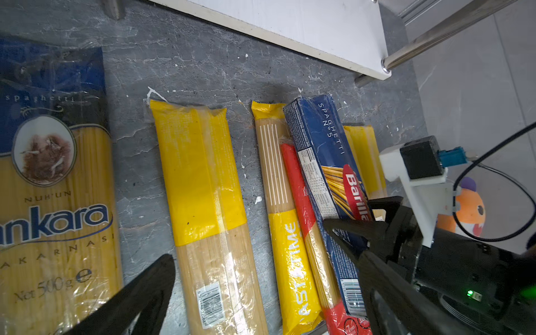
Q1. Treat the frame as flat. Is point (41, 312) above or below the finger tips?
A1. below

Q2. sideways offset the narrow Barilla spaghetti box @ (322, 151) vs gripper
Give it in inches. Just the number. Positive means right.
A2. 2.8

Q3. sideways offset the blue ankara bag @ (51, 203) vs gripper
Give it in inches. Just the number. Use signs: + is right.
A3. -6.9

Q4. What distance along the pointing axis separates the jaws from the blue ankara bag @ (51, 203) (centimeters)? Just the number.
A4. 6.2

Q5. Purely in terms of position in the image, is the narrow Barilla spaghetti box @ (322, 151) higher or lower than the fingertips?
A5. higher

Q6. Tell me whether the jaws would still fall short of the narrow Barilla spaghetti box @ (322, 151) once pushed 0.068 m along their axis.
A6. yes

